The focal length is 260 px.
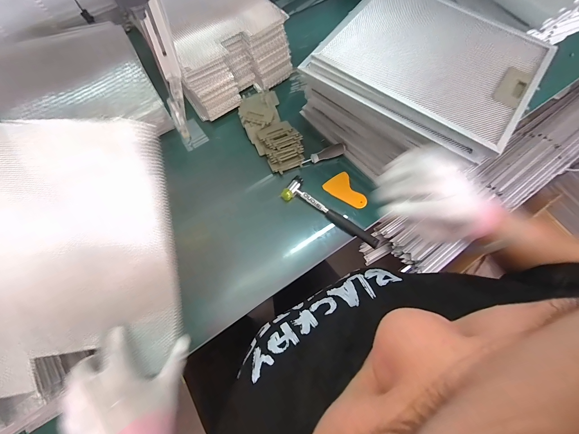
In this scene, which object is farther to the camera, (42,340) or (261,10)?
(261,10)

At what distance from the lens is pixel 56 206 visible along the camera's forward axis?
543mm

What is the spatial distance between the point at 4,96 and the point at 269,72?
58.8cm

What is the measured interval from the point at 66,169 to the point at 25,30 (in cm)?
43.1

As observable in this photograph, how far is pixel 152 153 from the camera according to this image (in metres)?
0.32

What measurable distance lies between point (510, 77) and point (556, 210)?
4.069 feet

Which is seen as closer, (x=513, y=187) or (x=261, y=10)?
(x=261, y=10)

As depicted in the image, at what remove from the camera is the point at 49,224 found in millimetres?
528

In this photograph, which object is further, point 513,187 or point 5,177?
point 513,187

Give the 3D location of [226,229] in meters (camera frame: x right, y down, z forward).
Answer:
(-0.180, 0.036, 0.767)

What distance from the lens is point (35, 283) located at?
1.585ft

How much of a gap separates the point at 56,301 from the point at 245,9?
0.74 meters

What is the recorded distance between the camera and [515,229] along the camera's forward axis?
32.4cm

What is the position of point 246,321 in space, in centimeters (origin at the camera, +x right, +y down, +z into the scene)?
(-13.9, 34.2, 87.3)

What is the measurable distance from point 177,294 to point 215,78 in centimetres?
50.6

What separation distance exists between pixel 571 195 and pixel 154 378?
5.556ft

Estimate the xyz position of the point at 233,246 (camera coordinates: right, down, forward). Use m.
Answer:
(-0.160, 0.086, 0.770)

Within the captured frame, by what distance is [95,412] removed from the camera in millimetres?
294

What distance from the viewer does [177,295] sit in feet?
1.26

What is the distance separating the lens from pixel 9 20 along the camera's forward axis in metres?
0.64

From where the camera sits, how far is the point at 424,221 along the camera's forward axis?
26.9cm

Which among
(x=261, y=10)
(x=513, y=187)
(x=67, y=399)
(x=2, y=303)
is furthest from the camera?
(x=513, y=187)

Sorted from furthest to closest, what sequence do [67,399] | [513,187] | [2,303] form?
[513,187], [2,303], [67,399]
